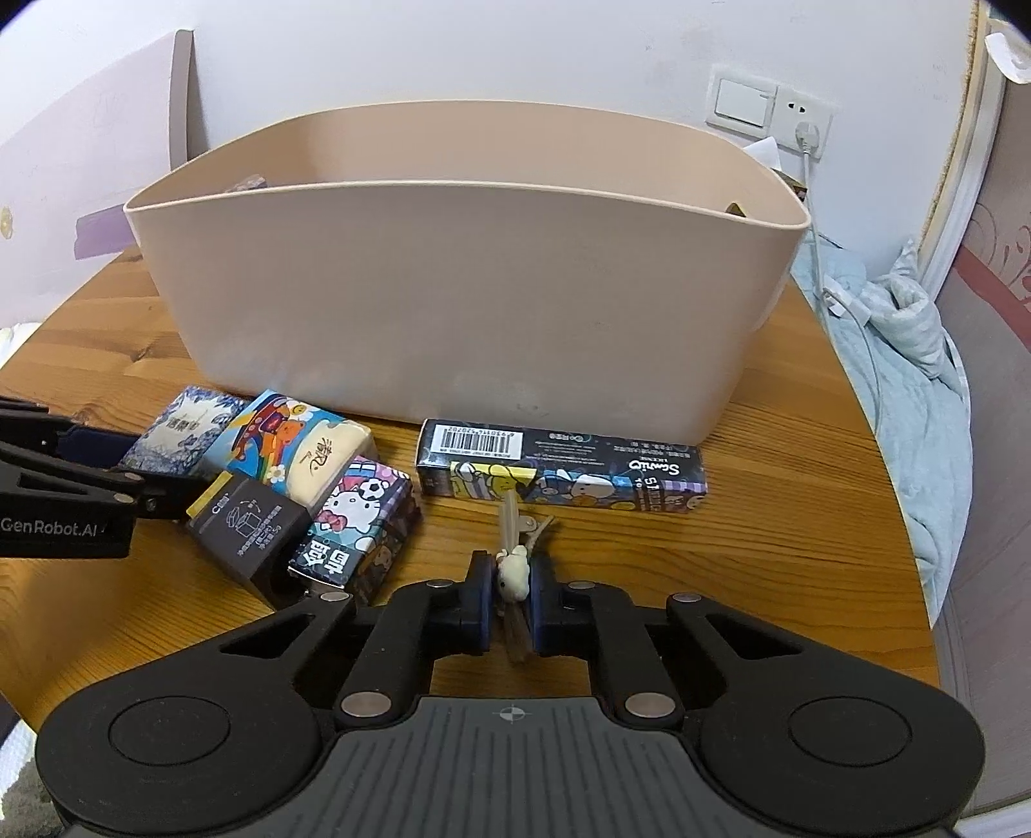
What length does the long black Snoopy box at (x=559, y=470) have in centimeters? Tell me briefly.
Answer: Approximately 11.2 centimetres.
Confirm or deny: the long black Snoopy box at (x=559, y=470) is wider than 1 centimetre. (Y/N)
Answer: Y
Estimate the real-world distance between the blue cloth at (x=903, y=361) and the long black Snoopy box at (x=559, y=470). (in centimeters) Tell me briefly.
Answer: 49.4 centimetres or so.
